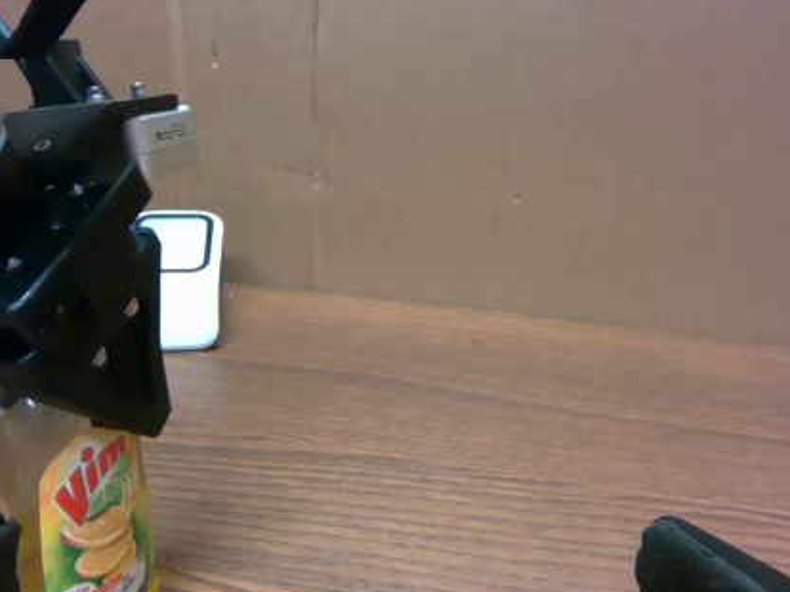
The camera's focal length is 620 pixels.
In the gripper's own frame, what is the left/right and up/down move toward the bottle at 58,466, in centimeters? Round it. 10 cm to the left; 6 cm down
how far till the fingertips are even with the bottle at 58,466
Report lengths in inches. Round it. 4 in
